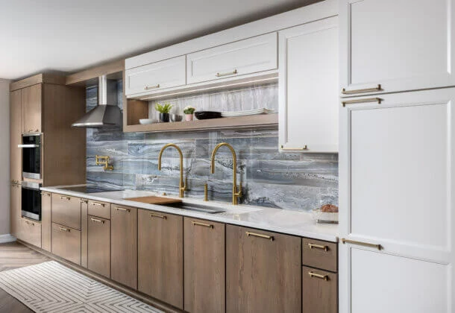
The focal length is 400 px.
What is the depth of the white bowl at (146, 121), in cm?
397.3
